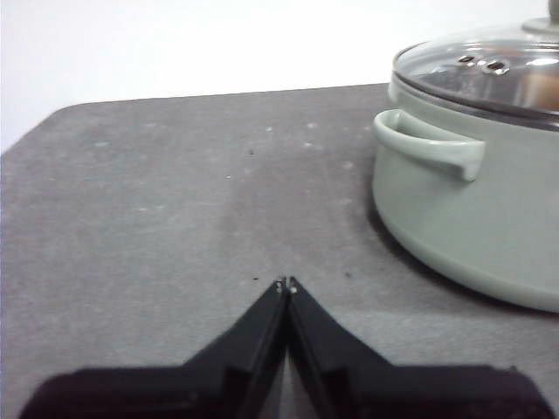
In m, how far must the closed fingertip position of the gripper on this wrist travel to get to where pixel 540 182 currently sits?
0.158

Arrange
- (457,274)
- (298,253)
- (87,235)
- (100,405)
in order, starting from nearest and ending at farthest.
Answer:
(100,405), (457,274), (298,253), (87,235)

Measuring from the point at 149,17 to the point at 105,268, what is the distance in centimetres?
50.2

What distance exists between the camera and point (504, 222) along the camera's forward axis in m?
0.228

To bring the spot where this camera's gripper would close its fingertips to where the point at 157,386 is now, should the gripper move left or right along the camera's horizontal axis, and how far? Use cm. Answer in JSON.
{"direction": "left", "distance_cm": 1.7}

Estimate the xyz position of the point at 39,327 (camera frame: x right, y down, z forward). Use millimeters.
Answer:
(-171, 82, 276)

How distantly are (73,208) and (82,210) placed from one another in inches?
0.46

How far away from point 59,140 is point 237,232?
1.196 ft

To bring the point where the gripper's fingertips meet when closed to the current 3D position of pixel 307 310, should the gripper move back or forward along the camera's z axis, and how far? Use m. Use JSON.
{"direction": "back", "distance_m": 0.028}

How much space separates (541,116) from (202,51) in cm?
61.6

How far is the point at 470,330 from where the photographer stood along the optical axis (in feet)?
0.848

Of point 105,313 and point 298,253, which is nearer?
point 105,313

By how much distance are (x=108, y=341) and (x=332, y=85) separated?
0.637m

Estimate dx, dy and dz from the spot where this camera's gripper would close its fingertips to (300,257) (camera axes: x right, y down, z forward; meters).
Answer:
(0.012, 0.012, 0.197)

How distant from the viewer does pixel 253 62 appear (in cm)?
72.4

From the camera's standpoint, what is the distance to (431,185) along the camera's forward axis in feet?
0.826

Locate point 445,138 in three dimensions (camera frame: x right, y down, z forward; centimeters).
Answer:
(9.4, -4.2, 23.5)

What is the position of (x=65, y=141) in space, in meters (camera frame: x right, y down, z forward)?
(-0.311, -0.097, 0.563)

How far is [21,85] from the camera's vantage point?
68.0cm

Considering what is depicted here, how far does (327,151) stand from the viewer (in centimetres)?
50.5

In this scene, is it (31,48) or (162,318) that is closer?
(162,318)

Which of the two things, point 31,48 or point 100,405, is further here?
point 31,48

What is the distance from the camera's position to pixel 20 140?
57.4cm

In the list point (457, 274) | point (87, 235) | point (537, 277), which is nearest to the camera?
point (537, 277)

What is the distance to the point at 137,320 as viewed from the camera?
0.278 meters

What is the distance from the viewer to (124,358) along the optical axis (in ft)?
0.829

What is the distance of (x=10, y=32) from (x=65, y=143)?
0.816 ft
